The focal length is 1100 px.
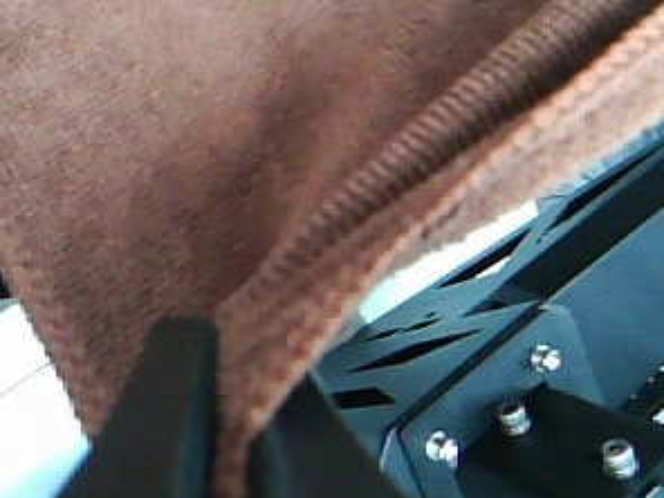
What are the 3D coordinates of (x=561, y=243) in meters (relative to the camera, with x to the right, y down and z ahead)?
(0.097, -0.003, 0.489)

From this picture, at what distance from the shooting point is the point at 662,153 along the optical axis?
0.505m

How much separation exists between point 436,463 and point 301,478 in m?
0.281

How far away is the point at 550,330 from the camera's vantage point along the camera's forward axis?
38.4cm

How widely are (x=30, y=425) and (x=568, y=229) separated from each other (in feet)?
0.839

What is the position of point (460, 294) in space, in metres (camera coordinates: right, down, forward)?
(0.056, 0.020, 0.506)

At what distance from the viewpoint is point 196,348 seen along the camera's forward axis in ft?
0.357

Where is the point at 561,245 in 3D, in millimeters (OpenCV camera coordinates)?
(97, -2, 489)

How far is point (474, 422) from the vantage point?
0.368 m

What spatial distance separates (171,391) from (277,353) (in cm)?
1.1

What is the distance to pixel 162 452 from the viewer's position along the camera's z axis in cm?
9.0

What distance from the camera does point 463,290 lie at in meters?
0.514

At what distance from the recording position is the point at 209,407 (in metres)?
0.100

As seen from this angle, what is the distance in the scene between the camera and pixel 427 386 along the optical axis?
0.370 m

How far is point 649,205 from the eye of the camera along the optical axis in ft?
1.579
